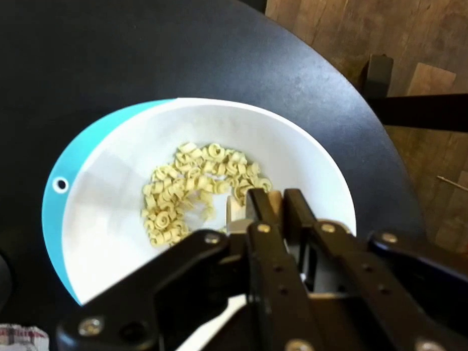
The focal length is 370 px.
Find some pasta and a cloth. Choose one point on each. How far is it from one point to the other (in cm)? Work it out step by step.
Pasta: pixel (209, 170), depth: about 48.9 cm
Cloth: pixel (10, 342), depth: about 53.5 cm
Gap in the image plane: about 38.1 cm
Depth gap = 53.5 - 48.9 = 4.6 cm
Straight-line distance = sqrt(gap in the image plane^2 + depth gap^2) = sqrt(38.1^2 + 4.6^2) = 38.4 cm
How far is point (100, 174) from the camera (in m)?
0.373
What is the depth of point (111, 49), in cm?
47.5
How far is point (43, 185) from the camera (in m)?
0.501
